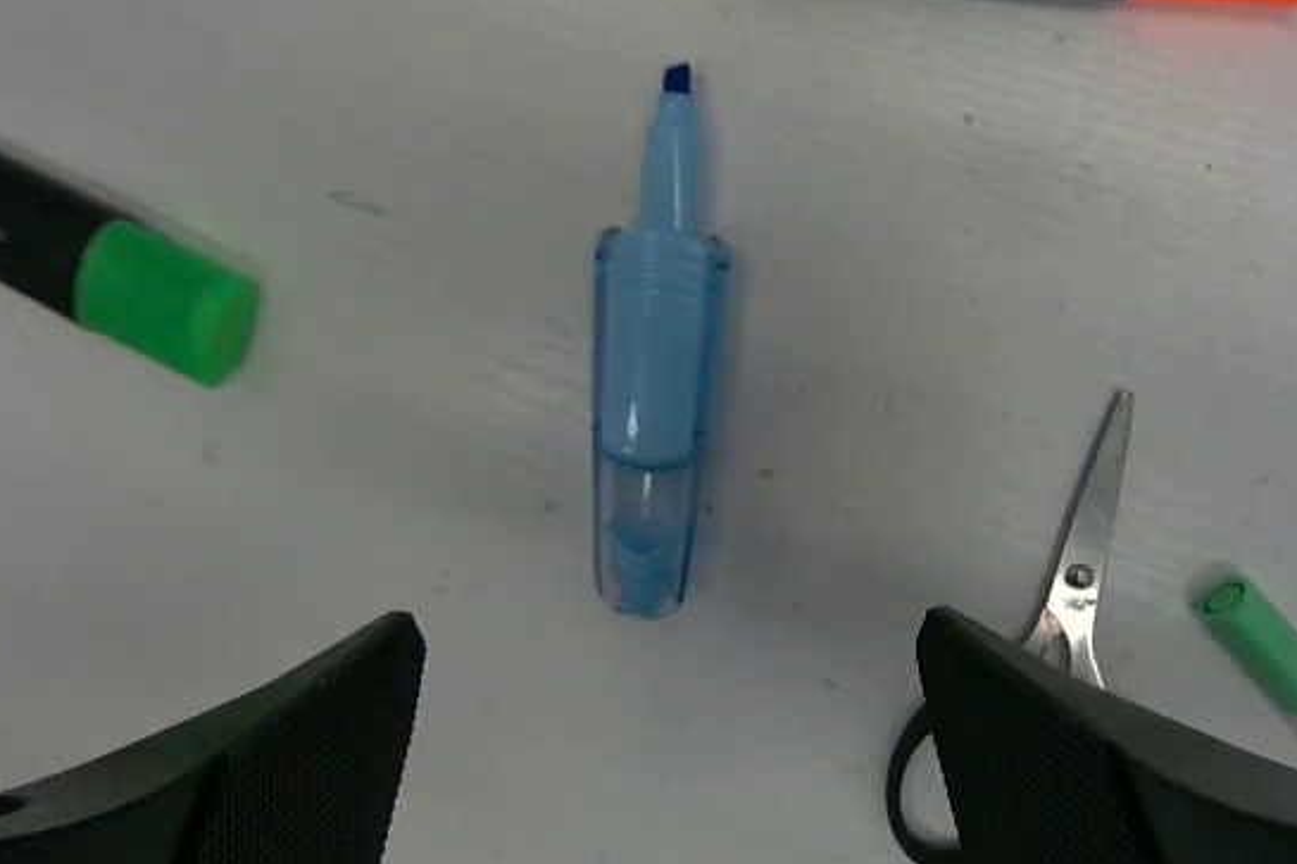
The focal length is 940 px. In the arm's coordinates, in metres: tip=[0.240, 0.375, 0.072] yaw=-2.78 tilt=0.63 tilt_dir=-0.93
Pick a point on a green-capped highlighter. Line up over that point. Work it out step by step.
Green-capped highlighter: at (113, 263)
Where the gripper would land: (728, 507)
Offset right in the picture ≈ -0.130 m
Offset up in the picture ≈ 0.053 m
Picture right, in the arm's axes = (cos(yaw), sin(yaw)) = (cos(-2.78), sin(-2.78)) = (-0.935, -0.354)
Picture up, in the arm's axes = (-sin(yaw), cos(yaw)) = (0.354, -0.935)
Move = offset right × picture right + offset up × picture up = -0.130 × (-0.935, -0.354) + 0.053 × (0.354, -0.935) = (0.140, -0.004) m
Target = tip + move = (0.240, 0.375) + (0.140, -0.004) = (0.380, 0.371) m
Length of the move = √(0.140² + (-0.004)²) = 0.140 m
Lined up before moving (within 0.02 m)? 0.140 ≥ 0.02, so no
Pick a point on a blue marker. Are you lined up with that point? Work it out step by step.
Blue marker: at (660, 393)
Where the gripper would land: (728, 507)
Offset right in the picture ≈ -0.012 m
Offset up in the picture ≈ 0.027 m
Picture right, in the arm's axes = (cos(yaw), sin(yaw)) = (cos(-2.78), sin(-2.78)) = (-0.935, -0.354)
Picture up, in the arm's axes = (-sin(yaw), cos(yaw)) = (0.354, -0.935)
Move = offset right × picture right + offset up × picture up = -0.012 × (-0.935, -0.354) + 0.027 × (0.354, -0.935) = (0.021, -0.021) m
Target = tip + move = (0.240, 0.375) + (0.021, -0.021) = (0.261, 0.354) m
Length of the move = √(0.021² + (-0.021)²) = 0.030 m
Lined up (within 0.02 m)? 0.030 ≥ 0.02, so no
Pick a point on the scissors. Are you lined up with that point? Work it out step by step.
Scissors: at (1069, 596)
Where the gripper would land: (728, 507)
Offset right in the picture ≈ 0.074 m
Offset up in the picture ≈ -0.016 m
Picture right, in the arm's axes = (cos(yaw), sin(yaw)) = (cos(-2.78), sin(-2.78)) = (-0.935, -0.354)
Picture up, in the arm's axes = (-sin(yaw), cos(yaw)) = (0.354, -0.935)
Move = offset right × picture right + offset up × picture up = 0.074 × (-0.935, -0.354) + (-0.016) × (0.354, -0.935) = (-0.075, -0.011) m
Target = tip + move = (0.240, 0.375) + (-0.075, -0.011) = (0.165, 0.364) m
Length of the move = √((-0.075)² + (-0.011)²) = 0.076 m
Lined up (within 0.02 m)? 0.076 ≥ 0.02, so no
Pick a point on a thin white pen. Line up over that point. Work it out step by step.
Thin white pen: at (1272, 646)
Where the gripper would land: (728, 507)
Offset right in the picture ≈ 0.113 m
Offset up in the picture ≈ -0.023 m
Picture right, in the arm's axes = (cos(yaw), sin(yaw)) = (cos(-2.78), sin(-2.78)) = (-0.935, -0.354)
Picture up, in the arm's axes = (-sin(yaw), cos(yaw)) = (0.354, -0.935)
Move = offset right × picture right + offset up × picture up = 0.113 × (-0.935, -0.354) + (-0.023) × (0.354, -0.935) = (-0.114, -0.018) m
Target = tip + move = (0.240, 0.375) + (-0.114, -0.018) = (0.126, 0.357) m
Length of the move = √((-0.114)² + (-0.018)²) = 0.115 m
Lined up before moving (within 0.02 m)? 0.115 ≥ 0.02, so no
